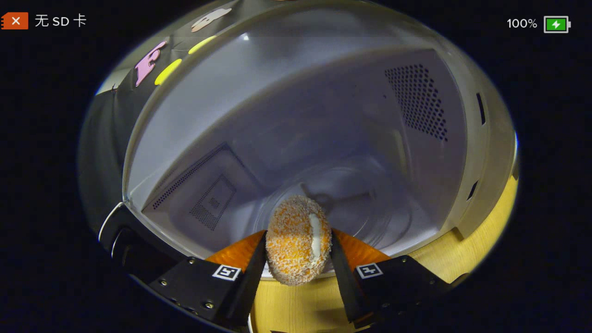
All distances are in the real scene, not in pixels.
(1) Any idea how far the point at (x=383, y=211) is from the point at (x=229, y=264)? Tell me briefly.
Solution: Just about 0.178 m.
(2) Any idea how far the point at (x=277, y=266) is from the point at (x=335, y=189)? Tell me briefly.
Solution: Just about 0.175 m.
(3) Any idea how far the point at (x=297, y=280) is from the point at (x=348, y=205)? Tell me briefly.
Solution: Just about 0.141 m.
(4) Depth of the point at (x=348, y=205) from the viewer? Tell me briefly.
Solution: Its depth is about 0.200 m.
